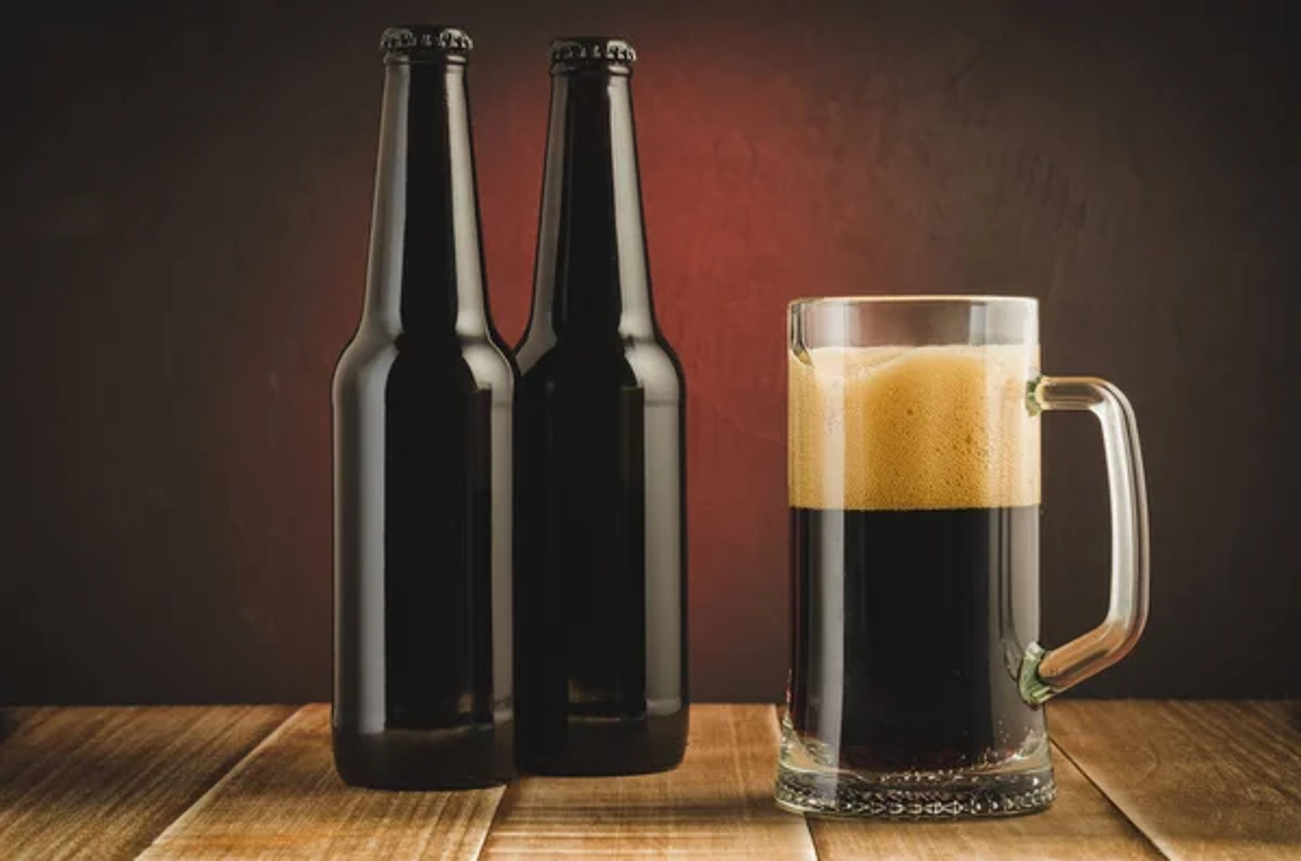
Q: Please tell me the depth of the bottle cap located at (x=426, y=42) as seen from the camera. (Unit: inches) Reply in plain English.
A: The camera depth at the bottle cap located at (x=426, y=42) is 34.3 in.
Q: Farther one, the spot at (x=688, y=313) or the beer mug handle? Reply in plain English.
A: Out of the spot at (x=688, y=313) and the beer mug handle, the one further from the camera is the spot at (x=688, y=313).
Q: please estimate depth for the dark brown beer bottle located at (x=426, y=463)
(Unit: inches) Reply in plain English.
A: The distance from the camera to the dark brown beer bottle located at (x=426, y=463) is 33.8 in.
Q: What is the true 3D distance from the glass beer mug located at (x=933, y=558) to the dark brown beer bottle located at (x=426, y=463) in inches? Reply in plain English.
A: The Euclidean distance from the glass beer mug located at (x=933, y=558) to the dark brown beer bottle located at (x=426, y=463) measures 6.3 in.
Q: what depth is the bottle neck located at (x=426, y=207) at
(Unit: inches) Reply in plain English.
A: From where the picture was taken, the bottle neck located at (x=426, y=207) is about 34.4 in away.
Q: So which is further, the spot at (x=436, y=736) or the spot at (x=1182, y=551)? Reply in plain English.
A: Of the spot at (x=436, y=736) and the spot at (x=1182, y=551), the more remote from the camera is the spot at (x=1182, y=551).
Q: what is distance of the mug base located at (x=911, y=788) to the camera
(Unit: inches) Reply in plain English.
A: Measured from the camera, the mug base located at (x=911, y=788) is 32.2 in away.
